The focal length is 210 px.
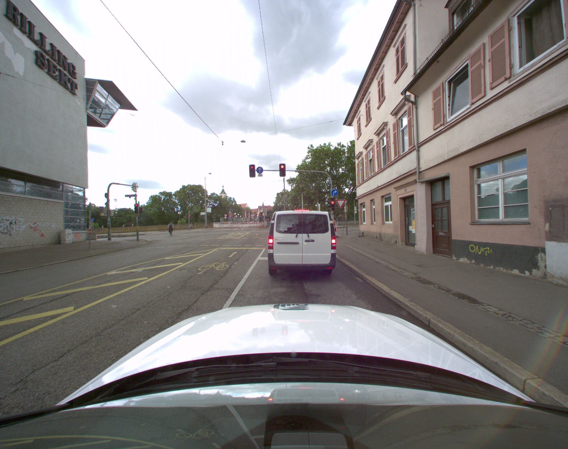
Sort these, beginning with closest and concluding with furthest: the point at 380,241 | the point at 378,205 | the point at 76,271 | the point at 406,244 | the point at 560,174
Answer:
the point at 560,174, the point at 76,271, the point at 406,244, the point at 380,241, the point at 378,205

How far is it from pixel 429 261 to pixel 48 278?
1217cm

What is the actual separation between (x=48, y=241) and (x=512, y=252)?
25360 mm

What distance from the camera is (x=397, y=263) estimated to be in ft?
24.2

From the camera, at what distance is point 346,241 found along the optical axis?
1471cm

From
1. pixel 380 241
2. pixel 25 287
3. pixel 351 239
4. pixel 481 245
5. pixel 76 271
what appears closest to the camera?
pixel 25 287

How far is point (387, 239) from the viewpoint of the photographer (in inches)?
515

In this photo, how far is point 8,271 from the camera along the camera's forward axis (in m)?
8.00

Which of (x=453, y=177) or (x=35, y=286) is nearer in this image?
(x=35, y=286)

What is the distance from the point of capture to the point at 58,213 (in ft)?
53.7

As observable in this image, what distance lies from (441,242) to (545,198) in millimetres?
3950

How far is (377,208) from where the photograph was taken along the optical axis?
14748 mm

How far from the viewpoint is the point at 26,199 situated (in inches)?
548

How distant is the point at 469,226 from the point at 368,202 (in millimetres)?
9870

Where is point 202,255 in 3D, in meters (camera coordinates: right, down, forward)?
(-3.91, 1.44, 9.69)

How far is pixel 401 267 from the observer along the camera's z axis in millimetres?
6810

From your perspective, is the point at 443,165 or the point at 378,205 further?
the point at 378,205

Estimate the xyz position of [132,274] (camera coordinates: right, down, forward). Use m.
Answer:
(-4.68, 1.52, 6.41)

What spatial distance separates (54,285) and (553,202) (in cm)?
1203

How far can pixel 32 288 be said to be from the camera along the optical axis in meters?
5.19

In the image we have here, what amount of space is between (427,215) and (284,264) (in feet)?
23.3

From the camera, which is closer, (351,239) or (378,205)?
(378,205)

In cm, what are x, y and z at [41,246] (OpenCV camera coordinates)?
(-1733, 164, 1497)
